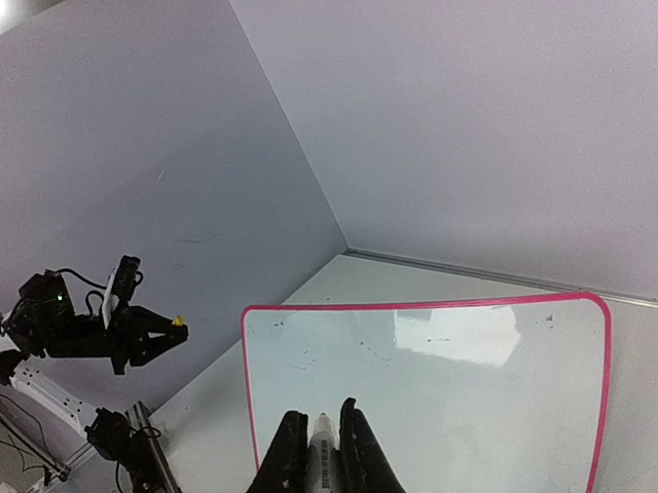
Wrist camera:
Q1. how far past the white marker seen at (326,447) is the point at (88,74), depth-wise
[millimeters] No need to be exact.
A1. 533

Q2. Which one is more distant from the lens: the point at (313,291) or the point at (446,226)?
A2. point at (313,291)

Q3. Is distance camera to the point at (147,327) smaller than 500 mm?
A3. yes

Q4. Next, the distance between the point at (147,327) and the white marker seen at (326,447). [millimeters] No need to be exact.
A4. 404

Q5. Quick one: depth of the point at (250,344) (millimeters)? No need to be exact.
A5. 448

